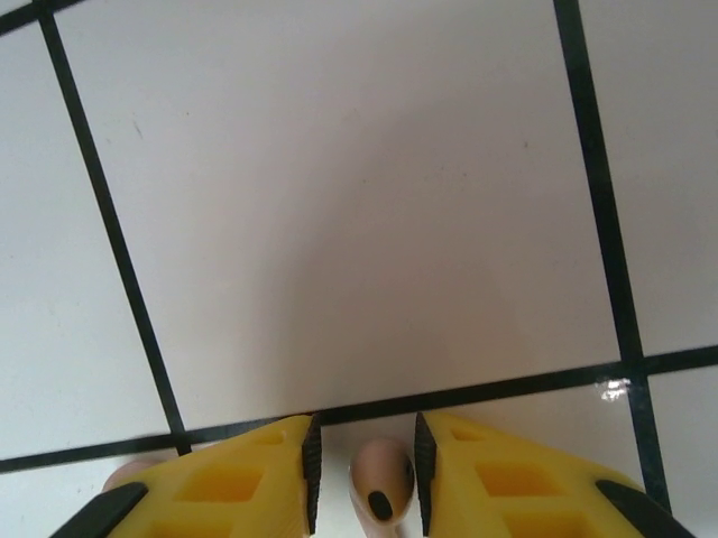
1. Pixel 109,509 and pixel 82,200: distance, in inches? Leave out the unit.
2.8
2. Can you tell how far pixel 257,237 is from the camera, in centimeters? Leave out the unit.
9.3
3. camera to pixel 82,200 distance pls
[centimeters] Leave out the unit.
9.9
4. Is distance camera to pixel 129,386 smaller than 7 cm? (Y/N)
N
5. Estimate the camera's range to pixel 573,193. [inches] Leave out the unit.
3.2
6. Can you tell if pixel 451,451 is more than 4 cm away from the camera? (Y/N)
Y
